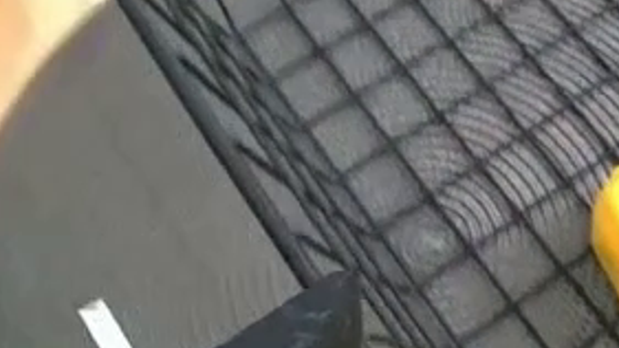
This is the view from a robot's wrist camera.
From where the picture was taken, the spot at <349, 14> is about thirty-four centimetres away.
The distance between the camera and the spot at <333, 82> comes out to thirty-three centimetres.
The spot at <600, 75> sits thirty-one centimetres from the camera.
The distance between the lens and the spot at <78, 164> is thirty-three centimetres.
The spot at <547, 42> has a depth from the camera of thirty-two centimetres.
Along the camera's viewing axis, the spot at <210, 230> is thirty-one centimetres out.
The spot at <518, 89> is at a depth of thirty-one centimetres.
